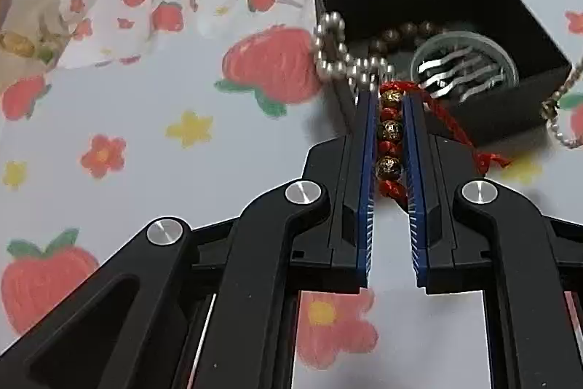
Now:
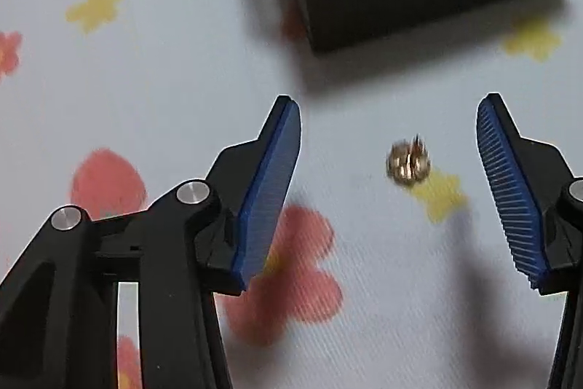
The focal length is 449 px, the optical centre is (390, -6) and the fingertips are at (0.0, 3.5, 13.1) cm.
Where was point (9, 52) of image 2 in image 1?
[114, 153]
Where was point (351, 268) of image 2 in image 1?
[385, 319]
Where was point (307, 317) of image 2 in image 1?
[353, 350]
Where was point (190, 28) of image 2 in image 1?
[270, 153]
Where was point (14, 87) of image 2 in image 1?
[119, 181]
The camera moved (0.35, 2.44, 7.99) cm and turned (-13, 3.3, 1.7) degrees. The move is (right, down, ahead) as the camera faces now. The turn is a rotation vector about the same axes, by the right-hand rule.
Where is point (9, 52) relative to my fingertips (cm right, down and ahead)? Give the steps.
Same point in image 1: (114, 153)
Lens distortion: too large to triangulate
Estimated depth ≈ 16.7 cm
Right of the camera ≈ -19.6 cm
Down from the camera ≈ 3.0 cm
Offset = (right, down, depth) − fingertips = (-19.6, 3.0, 16.7) − (0.0, 3.5, 13.1) = (-19.6, -0.5, 3.6) cm
Between the fingers? no
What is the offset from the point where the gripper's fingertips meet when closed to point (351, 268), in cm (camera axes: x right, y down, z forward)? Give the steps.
Same point in image 1: (385, 319)
Lens distortion: too large to triangulate
Estimated depth ≈ 12.9 cm
Right of the camera ≈ -1.3 cm
Down from the camera ≈ 9.1 cm
Offset = (right, down, depth) − fingertips = (-1.3, 9.1, 12.9) − (0.0, 3.5, 13.1) = (-1.3, 5.6, -0.2) cm
Between the fingers? no
